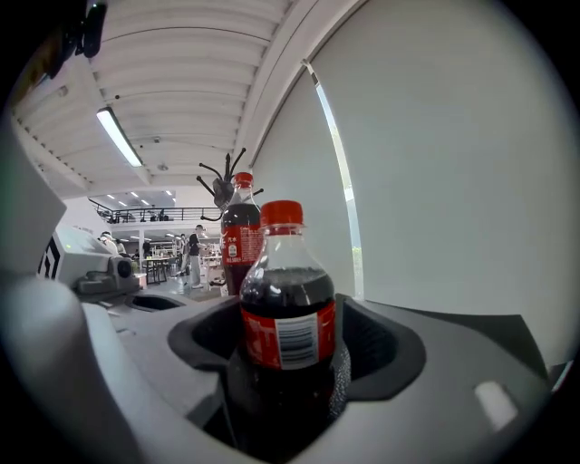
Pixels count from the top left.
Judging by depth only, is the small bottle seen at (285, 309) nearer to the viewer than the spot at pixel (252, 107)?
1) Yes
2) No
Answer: 1
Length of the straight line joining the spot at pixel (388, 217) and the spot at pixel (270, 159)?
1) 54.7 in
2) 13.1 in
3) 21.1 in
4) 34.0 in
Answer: 1
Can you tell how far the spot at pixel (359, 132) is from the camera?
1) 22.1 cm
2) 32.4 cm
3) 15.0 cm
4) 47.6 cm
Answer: 4
